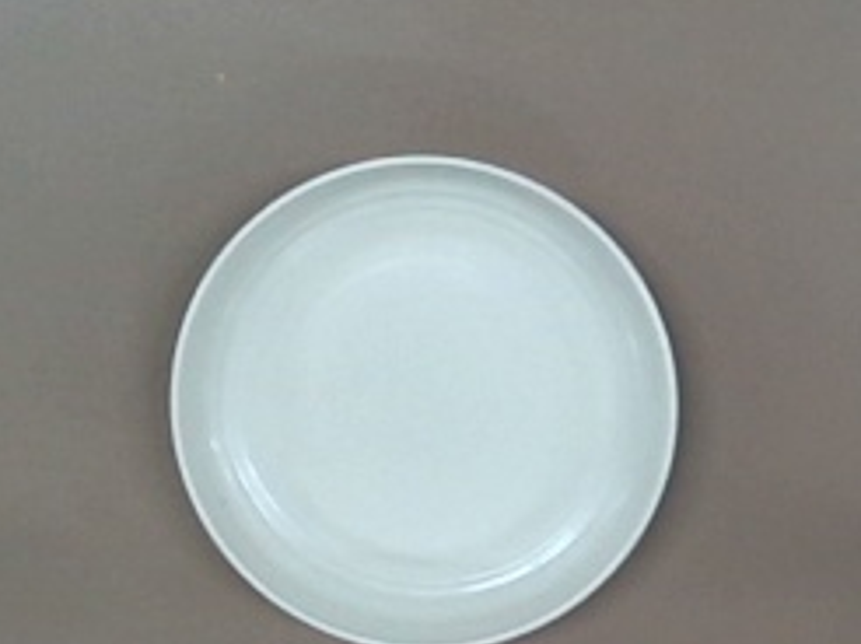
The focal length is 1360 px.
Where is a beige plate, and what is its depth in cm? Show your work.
Position in the image: (421, 407)
Edge pixels: (169, 406), (680, 406)
Size in the image = 680 - 169 = 511 px
True size ≈ 20.2 cm
Depth = focal length · true size / size in the image = 1360 · 20.2 / 511 = 53.8 cm
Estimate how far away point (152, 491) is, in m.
0.567
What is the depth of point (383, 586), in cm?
56.6
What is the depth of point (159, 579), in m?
0.574
